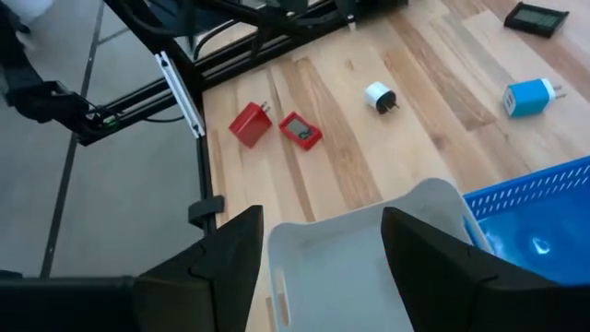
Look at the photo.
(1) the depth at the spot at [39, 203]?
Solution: 211.8 cm
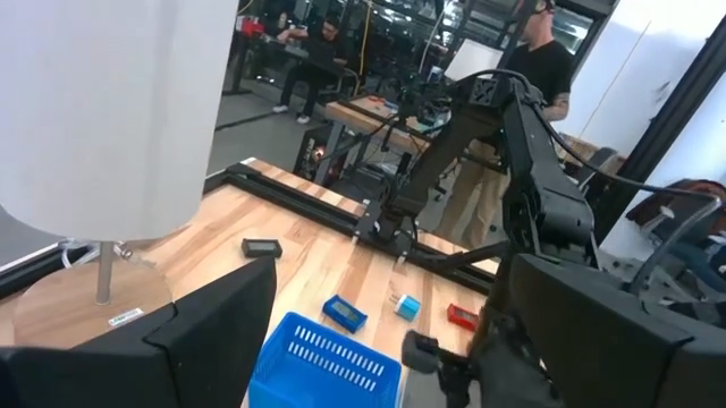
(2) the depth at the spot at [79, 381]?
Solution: 4.2 cm
